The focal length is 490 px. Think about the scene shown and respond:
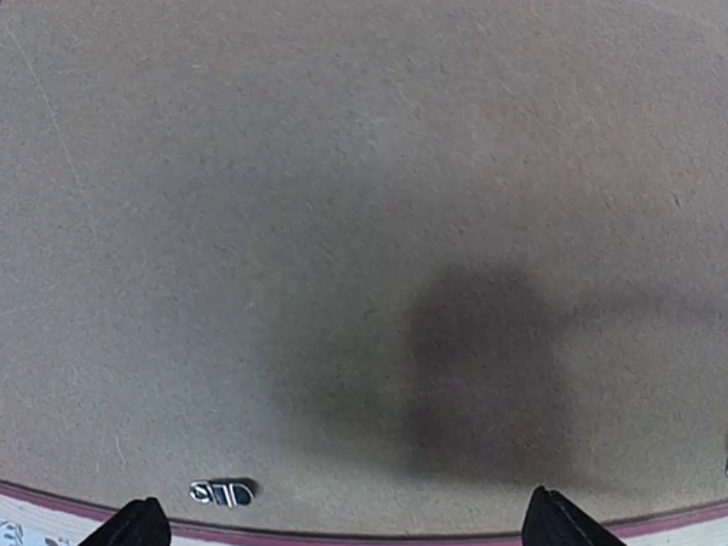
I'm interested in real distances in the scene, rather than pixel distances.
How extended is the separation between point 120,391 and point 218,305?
48 millimetres

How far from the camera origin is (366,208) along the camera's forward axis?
12.8cm

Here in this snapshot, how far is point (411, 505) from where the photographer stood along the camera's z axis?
132mm

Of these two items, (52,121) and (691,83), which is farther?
(52,121)

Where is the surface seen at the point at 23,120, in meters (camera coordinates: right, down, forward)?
(-0.123, -0.056, 0.140)

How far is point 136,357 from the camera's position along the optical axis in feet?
0.46

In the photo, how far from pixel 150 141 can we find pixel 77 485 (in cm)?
12.8

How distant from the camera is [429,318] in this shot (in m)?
0.13

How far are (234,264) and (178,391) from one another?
0.144 ft

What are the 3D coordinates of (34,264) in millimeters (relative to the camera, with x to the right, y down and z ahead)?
(-115, -3, 143)

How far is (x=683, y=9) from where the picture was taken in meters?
0.11

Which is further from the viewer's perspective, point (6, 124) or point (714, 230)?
point (6, 124)

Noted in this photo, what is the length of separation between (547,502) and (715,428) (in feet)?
0.25

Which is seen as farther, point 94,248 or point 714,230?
point 94,248

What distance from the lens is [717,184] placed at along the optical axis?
0.12 meters

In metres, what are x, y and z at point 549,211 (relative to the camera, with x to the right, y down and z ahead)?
(0.049, -0.016, 0.122)

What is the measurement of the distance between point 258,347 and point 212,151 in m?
0.06

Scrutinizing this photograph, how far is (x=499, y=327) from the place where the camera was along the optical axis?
126mm

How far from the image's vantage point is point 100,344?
0.14m

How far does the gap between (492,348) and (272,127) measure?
0.279ft

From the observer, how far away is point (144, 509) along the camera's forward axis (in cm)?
8.8
